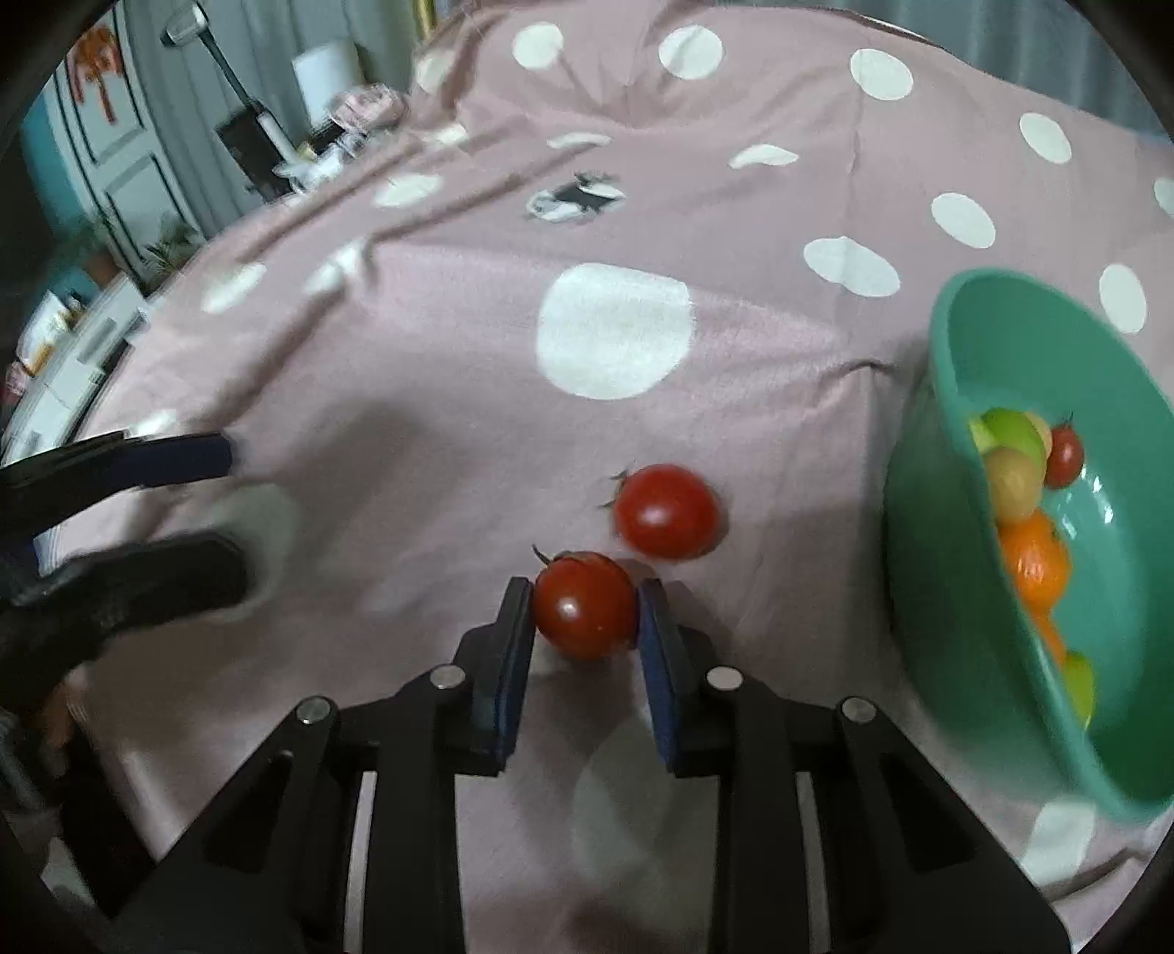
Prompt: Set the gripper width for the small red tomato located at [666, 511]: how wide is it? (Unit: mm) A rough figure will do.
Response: 32 mm.

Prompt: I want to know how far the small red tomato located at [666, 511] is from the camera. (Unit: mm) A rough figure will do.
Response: 127 mm.

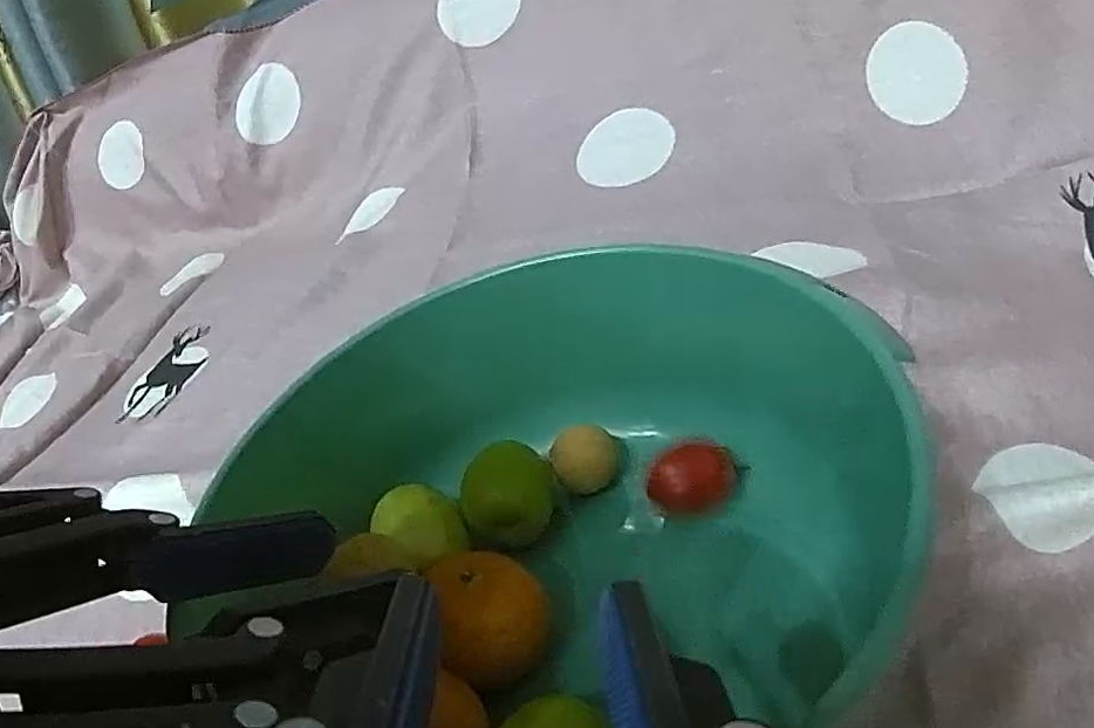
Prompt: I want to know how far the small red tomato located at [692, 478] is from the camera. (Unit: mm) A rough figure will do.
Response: 232 mm.

